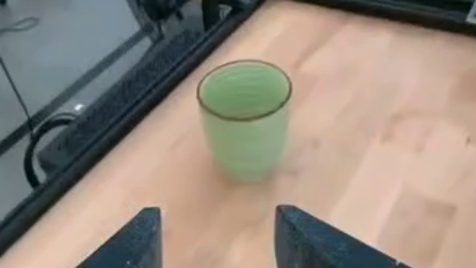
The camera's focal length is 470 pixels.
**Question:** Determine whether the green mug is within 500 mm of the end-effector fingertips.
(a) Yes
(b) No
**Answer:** a

